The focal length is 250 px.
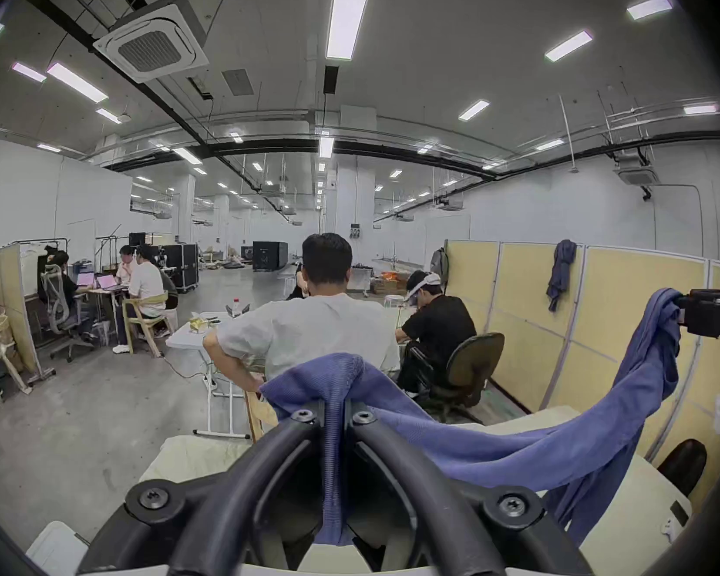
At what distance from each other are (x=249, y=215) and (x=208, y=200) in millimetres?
1494

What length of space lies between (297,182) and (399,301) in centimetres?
556.4

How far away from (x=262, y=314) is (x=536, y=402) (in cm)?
207.1

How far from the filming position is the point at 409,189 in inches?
311.65

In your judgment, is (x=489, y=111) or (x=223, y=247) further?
(x=223, y=247)

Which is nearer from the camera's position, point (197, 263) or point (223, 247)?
point (197, 263)

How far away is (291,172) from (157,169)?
14.264 ft

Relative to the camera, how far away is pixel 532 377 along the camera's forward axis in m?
1.632

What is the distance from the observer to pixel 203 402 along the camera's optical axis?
1.538 m

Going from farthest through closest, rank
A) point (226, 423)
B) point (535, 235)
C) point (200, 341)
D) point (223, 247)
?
point (223, 247) > point (535, 235) > point (226, 423) > point (200, 341)

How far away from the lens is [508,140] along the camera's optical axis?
6321 mm

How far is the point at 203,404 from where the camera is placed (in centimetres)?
152.0

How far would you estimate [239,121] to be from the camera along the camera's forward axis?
15.461 ft

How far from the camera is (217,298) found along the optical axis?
16.103ft

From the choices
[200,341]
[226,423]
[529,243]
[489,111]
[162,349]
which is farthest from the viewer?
[489,111]

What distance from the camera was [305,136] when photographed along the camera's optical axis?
5320 millimetres

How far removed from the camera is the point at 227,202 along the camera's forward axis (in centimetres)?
688.1

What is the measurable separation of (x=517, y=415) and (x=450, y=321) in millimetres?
1159

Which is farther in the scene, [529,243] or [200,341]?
[529,243]

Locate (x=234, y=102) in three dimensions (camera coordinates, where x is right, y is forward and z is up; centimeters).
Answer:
(-322.2, 484.0, 500.7)

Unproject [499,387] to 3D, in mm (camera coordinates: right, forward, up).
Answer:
(1351, 2024, -935)

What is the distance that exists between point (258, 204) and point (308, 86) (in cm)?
401.4

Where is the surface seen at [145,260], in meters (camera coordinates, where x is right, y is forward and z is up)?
(-2.467, 2.129, 0.333)
